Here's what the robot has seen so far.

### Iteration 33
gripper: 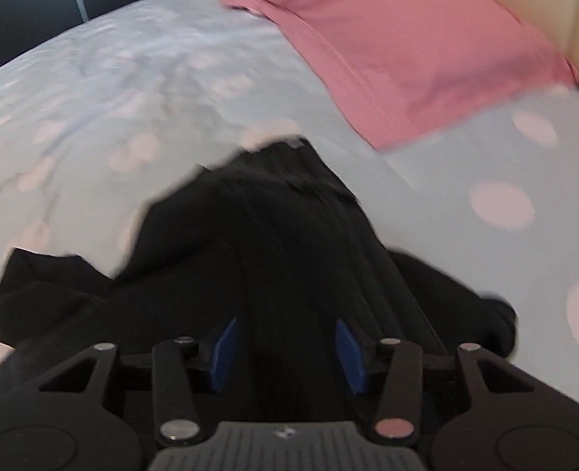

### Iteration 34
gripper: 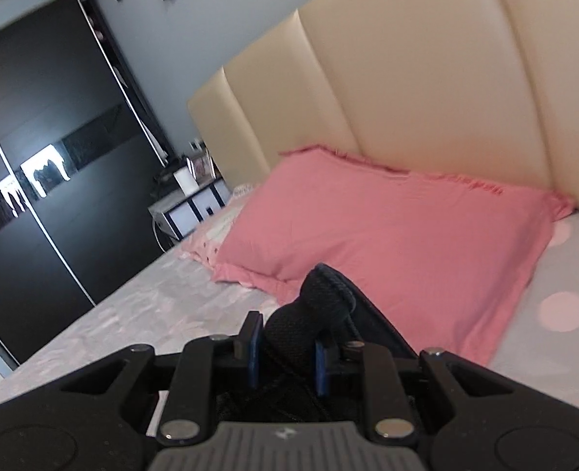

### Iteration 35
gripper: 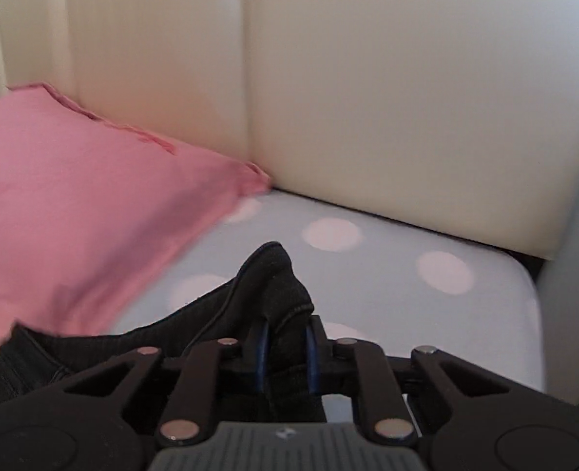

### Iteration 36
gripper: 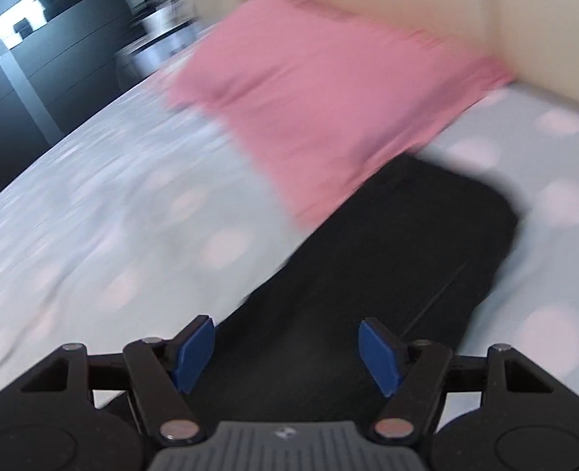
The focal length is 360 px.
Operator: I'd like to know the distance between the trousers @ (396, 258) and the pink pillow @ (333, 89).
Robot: 12.3 in.
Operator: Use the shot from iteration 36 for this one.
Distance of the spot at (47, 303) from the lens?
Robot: 21.1 in.
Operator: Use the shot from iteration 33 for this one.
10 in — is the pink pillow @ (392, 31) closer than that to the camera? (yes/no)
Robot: No.
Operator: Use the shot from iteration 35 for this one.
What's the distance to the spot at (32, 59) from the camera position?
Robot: 26.5 in.
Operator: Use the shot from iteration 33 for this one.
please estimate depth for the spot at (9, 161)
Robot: 19.0 in.
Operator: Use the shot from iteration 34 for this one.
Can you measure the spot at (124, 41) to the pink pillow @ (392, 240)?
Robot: 85.7 in.
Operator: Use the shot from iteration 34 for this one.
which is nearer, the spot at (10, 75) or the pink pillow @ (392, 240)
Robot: The pink pillow @ (392, 240).
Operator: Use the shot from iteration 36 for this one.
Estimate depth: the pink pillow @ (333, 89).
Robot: 21.2 in.
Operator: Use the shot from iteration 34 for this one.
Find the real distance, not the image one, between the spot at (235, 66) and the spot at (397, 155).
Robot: 23.6 in.
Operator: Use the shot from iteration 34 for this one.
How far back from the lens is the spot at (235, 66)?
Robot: 41.2 in.
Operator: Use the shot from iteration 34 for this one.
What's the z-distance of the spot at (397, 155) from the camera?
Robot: 30.6 in.
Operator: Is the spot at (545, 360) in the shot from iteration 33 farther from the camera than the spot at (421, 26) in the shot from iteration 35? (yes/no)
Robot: No.
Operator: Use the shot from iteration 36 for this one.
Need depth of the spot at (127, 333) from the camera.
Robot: 17.1 in.
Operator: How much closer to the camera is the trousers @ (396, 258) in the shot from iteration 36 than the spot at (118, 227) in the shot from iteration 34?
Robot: 71.1 in.
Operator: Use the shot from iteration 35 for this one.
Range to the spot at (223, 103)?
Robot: 20.3 in.
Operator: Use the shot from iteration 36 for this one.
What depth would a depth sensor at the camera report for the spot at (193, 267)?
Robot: 19.0 in.
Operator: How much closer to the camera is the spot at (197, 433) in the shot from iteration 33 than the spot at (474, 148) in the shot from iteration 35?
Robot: 13.3 in.
